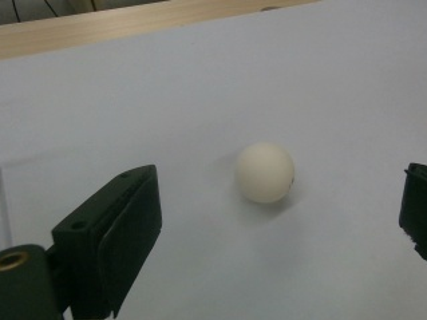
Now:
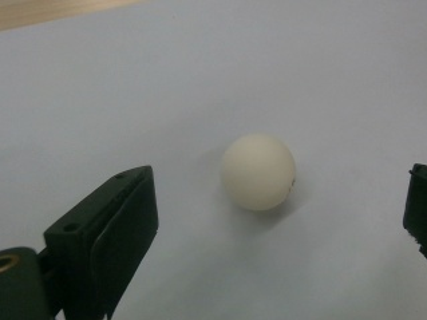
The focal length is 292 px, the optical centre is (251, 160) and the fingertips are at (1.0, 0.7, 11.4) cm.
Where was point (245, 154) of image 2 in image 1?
[254, 157]
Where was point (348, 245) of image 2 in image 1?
[343, 237]
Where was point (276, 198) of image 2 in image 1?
[278, 193]
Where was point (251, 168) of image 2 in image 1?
[259, 168]
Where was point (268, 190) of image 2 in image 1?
[272, 186]
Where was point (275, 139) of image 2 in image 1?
[277, 146]
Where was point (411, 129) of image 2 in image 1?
[399, 141]
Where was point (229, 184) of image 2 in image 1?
[241, 181]
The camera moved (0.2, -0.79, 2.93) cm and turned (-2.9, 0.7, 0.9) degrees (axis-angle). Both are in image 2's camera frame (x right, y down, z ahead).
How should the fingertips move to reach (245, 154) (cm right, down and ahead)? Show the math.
Match in image 1: (254, 157)
Lens distortion: small
Corrected for the turn = (254, 157) rotated by (2.9, -0.7, -0.9) degrees = (250, 142)
Shift in y = 142 - 154 = -12 px
Pixels from centre = 142 - 160 = -18 px
Depth = (focal length * move down - pixels from centre * move ahead) / shift = (292 * (-0.79) - (-18) * 2.93) / (-12) = (-230.68 - (-52.74)) / (-12) = -177.94 / (-12) = 14.8 cm
Right of the camera = (x - centre x) * depth / focal length = (245 - 251) * 14.8 / 292 = -0.3 cm
Down from the camera = (y - centre y) * depth / focal length = (154 - 160) * 14.8 / 292 = -0.3 cm
Offset = (right, down, depth) - fingertips = (-0.3, -0.3, 14.8) - (1.0, 0.7, 11.4) = (-1.3, -1.0, 3.4) cm
Between the fingers? no
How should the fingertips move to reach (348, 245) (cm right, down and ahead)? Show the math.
Match in image 1: (343, 237)
Lens distortion: small
Corrected for the turn = (343, 237) rotated by (2.9, -0.7, -0.9) degrees = (339, 220)
Shift in y = 220 - 245 = -25 px
Pixels from centre = 220 - 160 = 60 px
Depth = (focal length * move down - pixels from centre * move ahead) / shift = (292 * (-0.79) - 60 * 2.93) / (-25) = (-230.68 - 175.8) / (-25) = -406.48 / (-25) = 16.3 cm
Right of the camera = (x - centre x) * depth / focal length = (348 - 251) * 16.3 / 292 = 5.4 cm
Down from the camera = (y - centre y) * depth / focal length = (245 - 160) * 16.3 / 292 = 4.7 cm
Offset = (right, down, depth) - fingertips = (5.4, 4.7, 16.3) - (1.0, 0.7, 11.4) = (4.4, 4.0, 4.9) cm
Between the fingers? no
